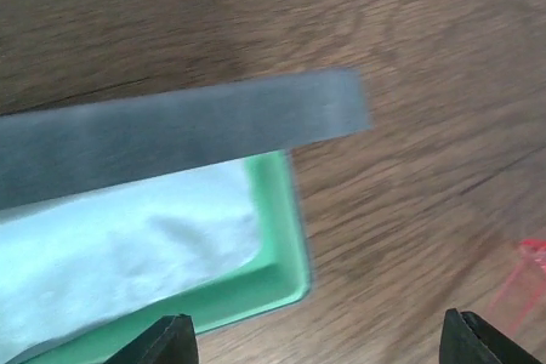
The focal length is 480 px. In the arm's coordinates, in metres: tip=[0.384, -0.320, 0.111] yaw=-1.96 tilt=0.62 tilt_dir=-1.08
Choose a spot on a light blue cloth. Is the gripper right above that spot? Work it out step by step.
Light blue cloth: at (18, 279)
Where the gripper would land: (216, 266)
Error right in the image ≈ -0.066 m
Error up in the image ≈ 0.001 m
Image right, in the arm's axes = (cos(yaw), sin(yaw)) = (cos(-1.96), sin(-1.96)) = (-0.379, -0.925)
Image up, in the arm's axes = (-sin(yaw), cos(yaw)) = (0.925, -0.379)
Move = error right * image right + error up * image up = -0.066 * (-0.379, -0.925) + 0.001 * (0.925, -0.379) = (0.026, 0.061) m
Target = tip + move = (0.384, -0.320) + (0.026, 0.061) = (0.410, -0.259) m
Distance to move = sqrt(0.026^2 + 0.061^2) = 0.066 m
Lined up (within 0.02 m)? 0.066 >= 0.02, so no
